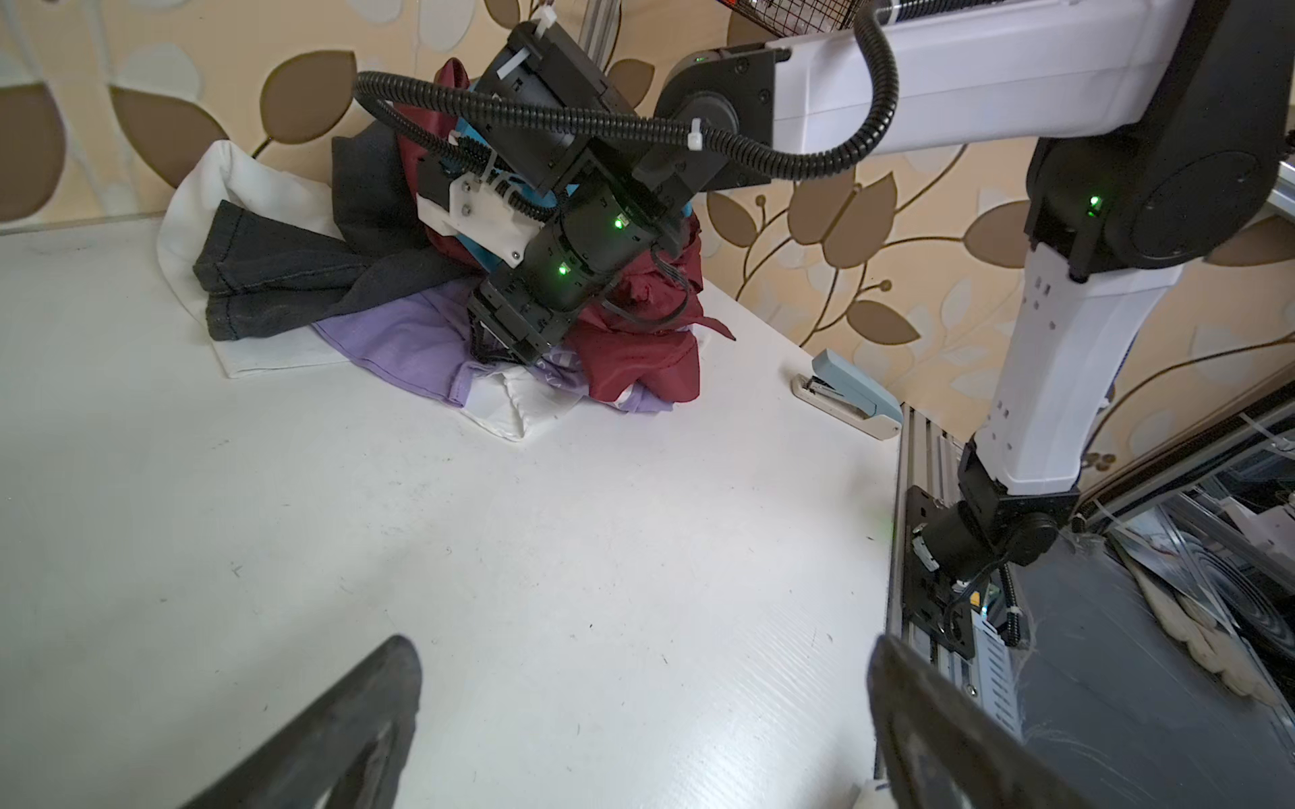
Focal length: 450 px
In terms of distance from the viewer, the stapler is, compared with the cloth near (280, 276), farther.
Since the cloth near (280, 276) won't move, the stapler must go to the left in the image to meet it.
